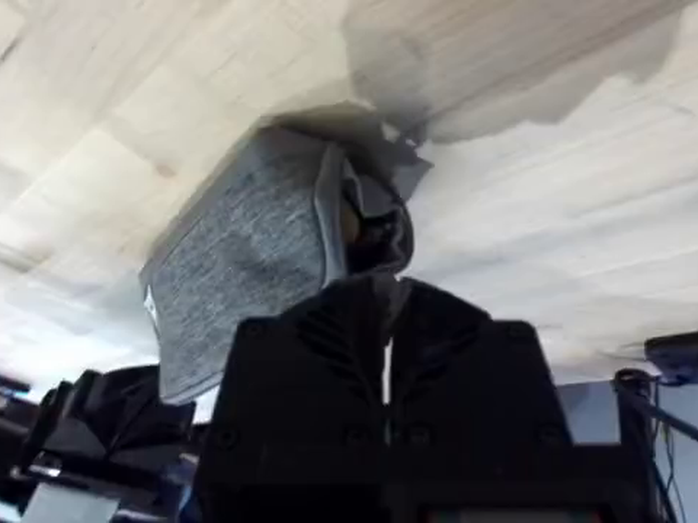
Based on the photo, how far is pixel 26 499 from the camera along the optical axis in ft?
1.390

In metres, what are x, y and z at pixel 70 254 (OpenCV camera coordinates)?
(-0.204, -0.005, 0.405)

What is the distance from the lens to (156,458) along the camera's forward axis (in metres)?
0.415

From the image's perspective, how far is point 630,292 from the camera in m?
0.317

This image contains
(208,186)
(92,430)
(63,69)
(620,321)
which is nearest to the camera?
(63,69)

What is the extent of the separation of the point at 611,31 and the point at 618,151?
0.062 metres

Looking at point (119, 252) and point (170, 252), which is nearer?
point (170, 252)

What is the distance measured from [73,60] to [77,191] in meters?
0.110

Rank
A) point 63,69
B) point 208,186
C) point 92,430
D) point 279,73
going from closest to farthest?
point 279,73 → point 63,69 → point 208,186 → point 92,430

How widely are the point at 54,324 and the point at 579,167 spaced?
52.0 centimetres

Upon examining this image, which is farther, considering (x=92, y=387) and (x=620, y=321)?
(x=92, y=387)

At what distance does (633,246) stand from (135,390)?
0.336 m

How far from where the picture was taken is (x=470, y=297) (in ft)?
1.168

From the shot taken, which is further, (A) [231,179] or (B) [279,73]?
(A) [231,179]

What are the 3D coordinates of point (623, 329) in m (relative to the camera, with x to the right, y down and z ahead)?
(0.189, 0.047, 0.357)

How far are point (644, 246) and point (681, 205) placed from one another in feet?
0.120

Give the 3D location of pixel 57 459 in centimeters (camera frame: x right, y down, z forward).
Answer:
(-20.9, 14.3, 39.8)

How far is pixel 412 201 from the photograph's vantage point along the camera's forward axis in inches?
10.92

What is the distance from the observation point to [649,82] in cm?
19.0

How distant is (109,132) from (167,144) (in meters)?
0.029

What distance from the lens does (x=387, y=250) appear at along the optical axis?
238 millimetres

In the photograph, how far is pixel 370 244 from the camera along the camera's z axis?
0.239m

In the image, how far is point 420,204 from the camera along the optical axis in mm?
279
